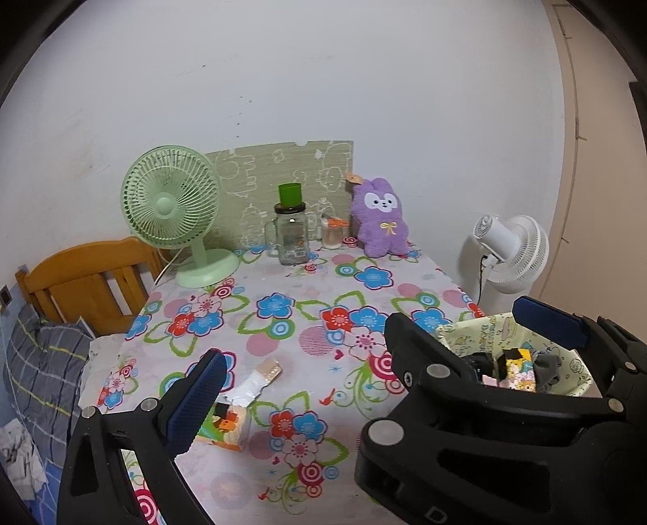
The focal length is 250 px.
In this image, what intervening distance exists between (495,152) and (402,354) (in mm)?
948

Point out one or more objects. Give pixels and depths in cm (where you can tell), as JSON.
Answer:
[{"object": "fluffy purple bunny plush", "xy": [380, 218], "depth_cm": 58.9}, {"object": "clear glass jar", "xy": [290, 238]}]

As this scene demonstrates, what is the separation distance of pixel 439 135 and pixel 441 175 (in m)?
0.133

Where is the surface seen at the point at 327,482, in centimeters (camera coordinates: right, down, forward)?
(0.2, 21.0, 19.8)

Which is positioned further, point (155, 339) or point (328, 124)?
point (328, 124)

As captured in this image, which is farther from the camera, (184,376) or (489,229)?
(489,229)

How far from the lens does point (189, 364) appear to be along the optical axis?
33.3 centimetres

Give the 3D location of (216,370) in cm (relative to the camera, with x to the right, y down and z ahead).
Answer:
(-4.9, 4.0, 9.9)

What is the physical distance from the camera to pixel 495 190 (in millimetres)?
729

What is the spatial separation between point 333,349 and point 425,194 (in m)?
0.589

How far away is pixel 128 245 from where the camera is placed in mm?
554

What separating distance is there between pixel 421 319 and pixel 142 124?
81.9cm

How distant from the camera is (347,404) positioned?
285 mm

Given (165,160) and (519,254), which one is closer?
(165,160)

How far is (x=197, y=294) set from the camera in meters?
0.494

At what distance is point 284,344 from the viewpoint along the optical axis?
0.375m

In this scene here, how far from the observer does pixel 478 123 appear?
58.7cm

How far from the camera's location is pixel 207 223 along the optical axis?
0.445m
